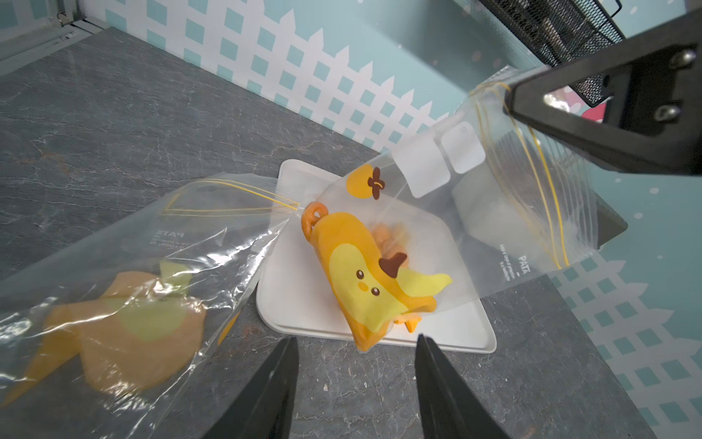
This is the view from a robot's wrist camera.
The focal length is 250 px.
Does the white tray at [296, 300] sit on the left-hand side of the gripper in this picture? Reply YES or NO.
YES
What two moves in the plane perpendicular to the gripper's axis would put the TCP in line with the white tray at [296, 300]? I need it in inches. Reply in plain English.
Shift 2.6 in to the left and 4.7 in down.
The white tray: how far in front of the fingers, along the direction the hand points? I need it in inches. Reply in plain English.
That'd be 5.6 in.
